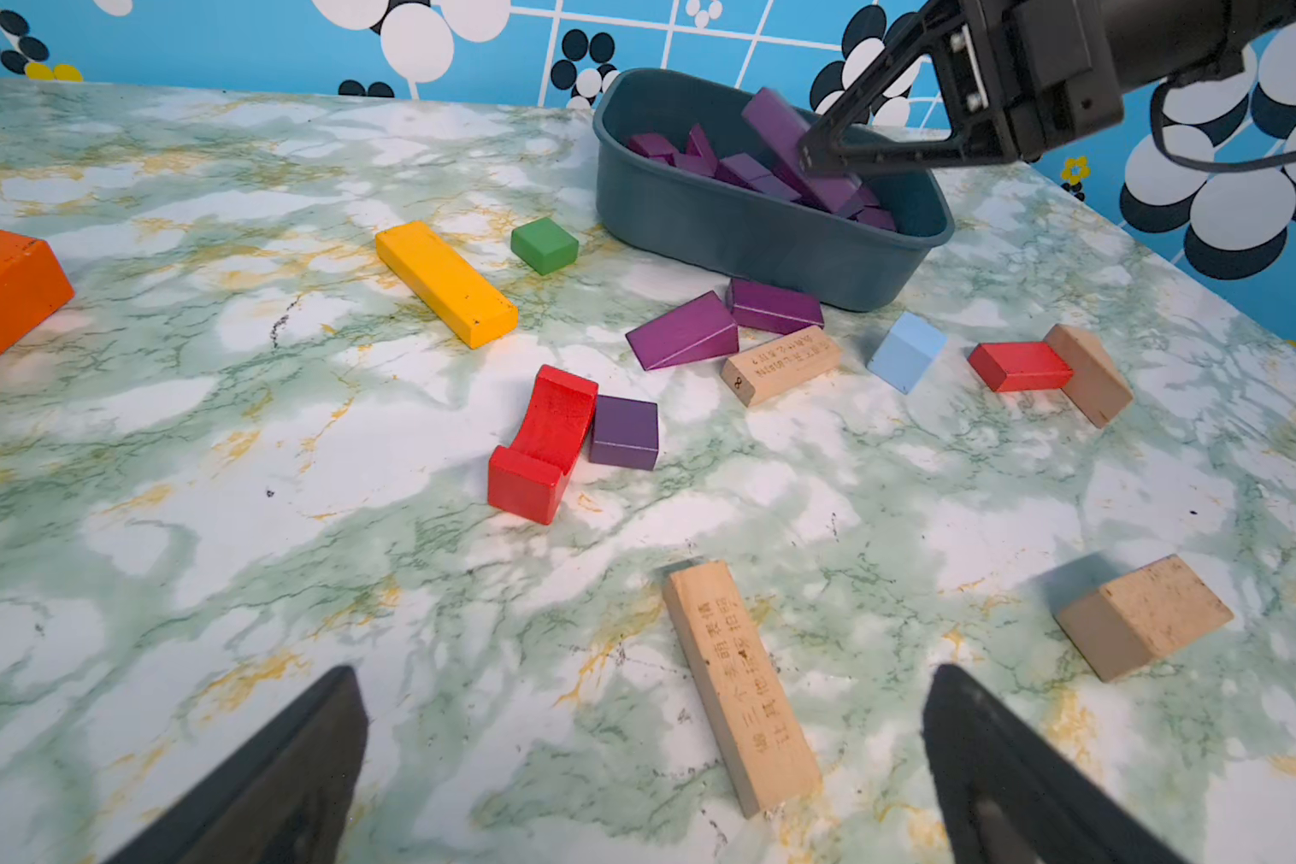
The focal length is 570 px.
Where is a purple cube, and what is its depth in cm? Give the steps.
Location: (625, 433)
Endpoints: (591, 427), (658, 438)
Size in the image = sqrt((658 - 591)^2 + (438 - 427)^2) = 68 px
True size ≈ 3.2 cm
Depth = focal length * true size / size in the image = 570 * 3.2 / 68 = 26.8 cm
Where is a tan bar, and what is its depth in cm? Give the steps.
Location: (739, 687)
Endpoints: (701, 699), (775, 670)
Size in the image = sqrt((775 - 701)^2 + (699 - 670)^2) = 79 px
True size ≈ 2.8 cm
Depth = focal length * true size / size in the image = 570 * 2.8 / 79 = 20.2 cm
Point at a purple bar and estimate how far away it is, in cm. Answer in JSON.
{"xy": [775, 305], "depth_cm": 36.5}
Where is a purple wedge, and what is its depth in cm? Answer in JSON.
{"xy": [680, 330], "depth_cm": 32.8}
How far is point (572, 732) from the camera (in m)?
0.19
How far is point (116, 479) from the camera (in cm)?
21.8
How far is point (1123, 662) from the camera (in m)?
0.24
